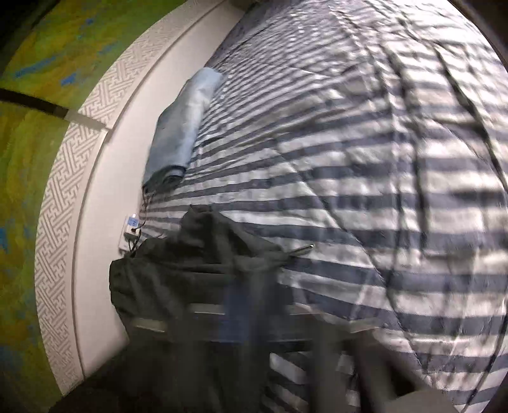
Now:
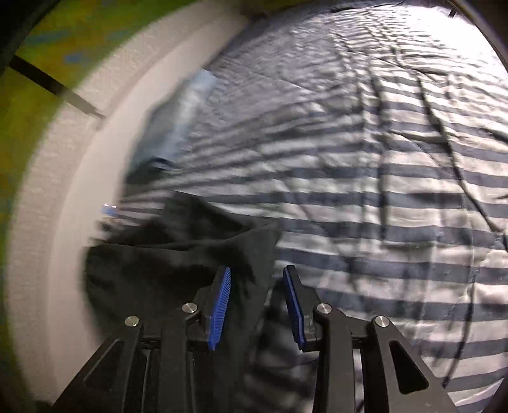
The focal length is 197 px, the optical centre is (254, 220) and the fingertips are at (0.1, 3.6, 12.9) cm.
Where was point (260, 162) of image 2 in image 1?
[281, 162]
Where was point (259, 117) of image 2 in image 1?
[271, 111]
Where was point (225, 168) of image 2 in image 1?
[244, 171]
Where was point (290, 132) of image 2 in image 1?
[309, 124]
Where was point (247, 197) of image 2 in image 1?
[270, 203]
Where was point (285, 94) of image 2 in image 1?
[297, 82]
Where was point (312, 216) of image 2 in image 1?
[344, 224]
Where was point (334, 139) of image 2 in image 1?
[359, 130]
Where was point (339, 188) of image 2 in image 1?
[371, 189]
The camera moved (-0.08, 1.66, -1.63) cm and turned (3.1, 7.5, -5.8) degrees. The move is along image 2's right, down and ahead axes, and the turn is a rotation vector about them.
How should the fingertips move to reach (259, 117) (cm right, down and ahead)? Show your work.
Same point in image 1: (271, 111)
Lens distortion: too large to triangulate
Depth by eye ~ 22.9 cm
Right of the camera ~ 0.7 cm
Down from the camera ~ -13.2 cm
From the fingertips = (right, down, depth) - fingertips = (0.7, -13.2, 22.9) - (0.1, 3.6, 12.9) = (0.6, -16.8, 10.0) cm
Would closing now pinch that exact spot? no
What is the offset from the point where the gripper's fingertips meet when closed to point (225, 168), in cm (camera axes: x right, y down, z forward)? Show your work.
Same point in image 1: (244, 171)
Lens distortion: small
With the camera's turn undone = (244, 171) rotated by (-3.1, -7.5, 5.8) degrees = (223, 180)
Parallax in y = 180 - 168 = 12 px
Pixels from centre = 180 - 220 = -40 px
Depth = (focal length * move down - pixels from centre * move ahead) / parallax = (197 * 1.66 - (-40) * (-1.63)) / 12 = (327.02 - 65.2) / 12 = 261.82 / 12 = 21.8 cm
Right of the camera = (x - centre x) * depth / focal length = (225 - 254) * 21.8 / 197 = -3.2 cm
Down from the camera = (y - centre y) * depth / focal length = (168 - 220) * 21.8 / 197 = -5.8 cm
From the fingertips = (right, down, depth) - fingertips = (-3.2, -5.8, 21.8) - (0.1, 3.6, 12.9) = (-3.3, -9.4, 8.9) cm
Would closing now pinch that exact spot? no
